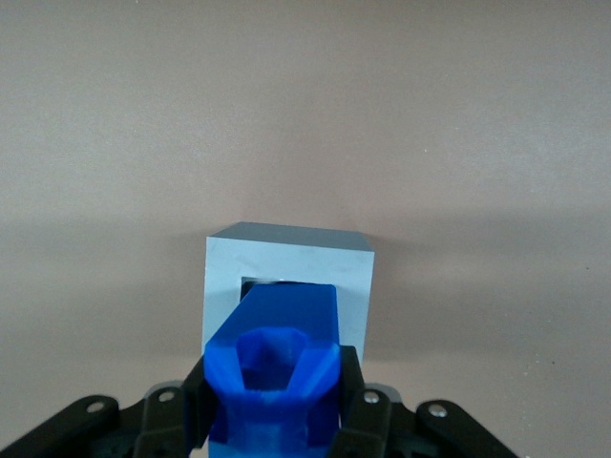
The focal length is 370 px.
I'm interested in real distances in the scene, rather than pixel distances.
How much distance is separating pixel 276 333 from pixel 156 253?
0.18 metres

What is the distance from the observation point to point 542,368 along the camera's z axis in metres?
0.28

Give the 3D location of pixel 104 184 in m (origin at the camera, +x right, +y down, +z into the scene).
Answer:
(-0.155, -0.034, 0.275)

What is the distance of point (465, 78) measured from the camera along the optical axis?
259 millimetres

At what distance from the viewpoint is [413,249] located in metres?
0.28

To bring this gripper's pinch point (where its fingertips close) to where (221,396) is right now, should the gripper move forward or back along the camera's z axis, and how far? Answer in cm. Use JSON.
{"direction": "back", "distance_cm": 4.2}

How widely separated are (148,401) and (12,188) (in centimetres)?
26.4

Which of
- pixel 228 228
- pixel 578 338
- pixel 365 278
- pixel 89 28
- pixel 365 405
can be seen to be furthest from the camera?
pixel 578 338

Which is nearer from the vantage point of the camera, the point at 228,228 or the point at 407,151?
the point at 228,228

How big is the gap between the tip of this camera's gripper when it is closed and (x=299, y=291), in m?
0.04

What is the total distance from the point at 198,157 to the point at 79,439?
0.693 ft

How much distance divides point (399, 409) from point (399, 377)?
0.20 metres

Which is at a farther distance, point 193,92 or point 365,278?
point 193,92

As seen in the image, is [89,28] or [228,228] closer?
[228,228]

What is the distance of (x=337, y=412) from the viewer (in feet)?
0.39

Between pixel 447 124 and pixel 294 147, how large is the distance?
0.365 ft

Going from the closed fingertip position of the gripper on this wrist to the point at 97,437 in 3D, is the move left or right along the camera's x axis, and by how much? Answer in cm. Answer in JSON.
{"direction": "left", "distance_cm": 4.5}

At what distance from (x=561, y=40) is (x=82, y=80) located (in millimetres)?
343

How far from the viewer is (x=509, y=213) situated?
0.27 meters

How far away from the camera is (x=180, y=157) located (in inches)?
10.67

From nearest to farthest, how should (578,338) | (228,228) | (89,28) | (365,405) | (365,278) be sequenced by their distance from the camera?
(365,405) → (365,278) → (228,228) → (89,28) → (578,338)

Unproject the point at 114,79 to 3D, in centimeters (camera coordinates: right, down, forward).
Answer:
(-14.2, -10.9, 26.5)

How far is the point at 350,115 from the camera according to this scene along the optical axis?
26.4cm

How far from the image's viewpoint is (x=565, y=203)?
26.9 centimetres

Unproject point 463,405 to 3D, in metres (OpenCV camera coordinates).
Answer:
(0.122, 0.140, 0.291)

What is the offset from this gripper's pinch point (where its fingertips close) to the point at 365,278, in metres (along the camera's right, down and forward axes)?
(0.039, -0.027, 0.043)

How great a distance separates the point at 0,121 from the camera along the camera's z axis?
0.889 feet
